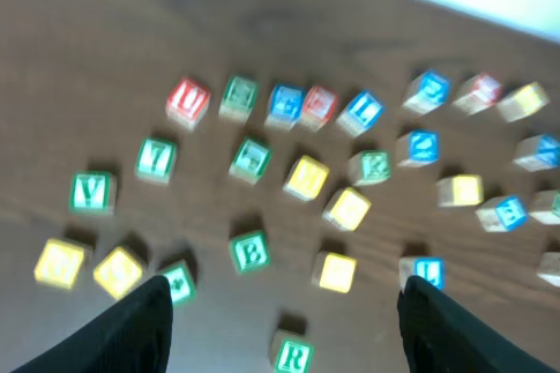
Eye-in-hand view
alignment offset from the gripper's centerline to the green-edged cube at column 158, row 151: 11.2 centimetres left, then 6.6 centimetres down
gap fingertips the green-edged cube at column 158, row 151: 27.1 centimetres
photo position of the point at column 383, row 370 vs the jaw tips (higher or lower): lower
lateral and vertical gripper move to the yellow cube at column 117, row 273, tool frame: 13.9 centimetres left, then 14.7 centimetres down
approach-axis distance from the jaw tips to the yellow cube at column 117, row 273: 17.1 centimetres
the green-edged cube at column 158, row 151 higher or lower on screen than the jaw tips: higher
